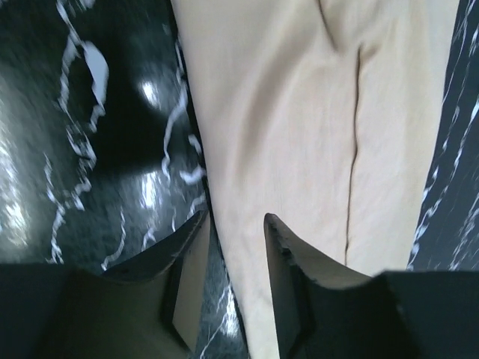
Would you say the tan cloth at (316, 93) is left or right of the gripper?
right
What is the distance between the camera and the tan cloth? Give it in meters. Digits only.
0.200
